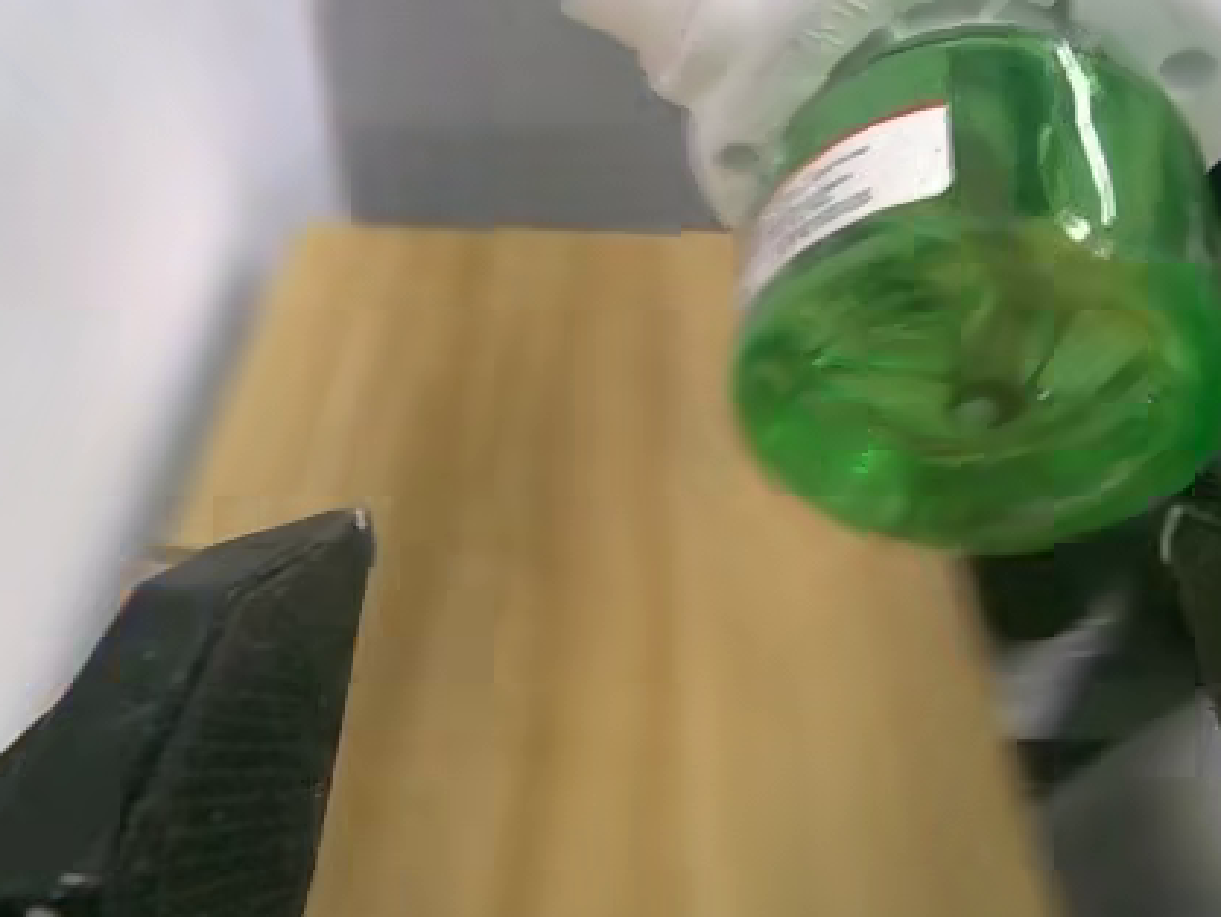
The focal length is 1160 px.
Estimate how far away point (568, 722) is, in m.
0.384
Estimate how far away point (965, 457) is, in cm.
11.6
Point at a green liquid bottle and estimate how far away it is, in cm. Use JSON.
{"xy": [994, 354], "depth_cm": 10.7}
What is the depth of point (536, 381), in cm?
51.6
